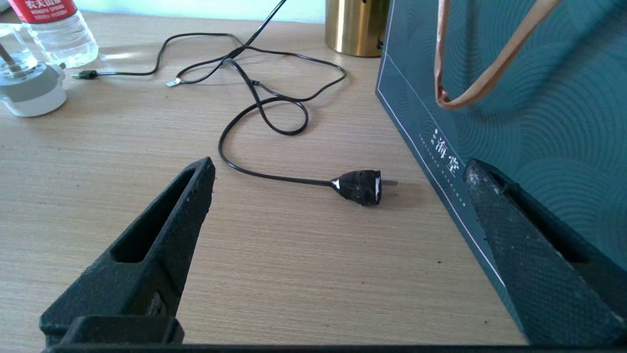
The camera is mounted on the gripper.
the spot at pixel (528, 50) range from camera	17.5 cm.
direct distance the chunky plug located at (359, 187)–the dark teal bag located at (529, 108)	14.0 cm.
Euclidean distance the spot at pixel (528, 50) to the spot at pixel (166, 119)	35.8 cm.
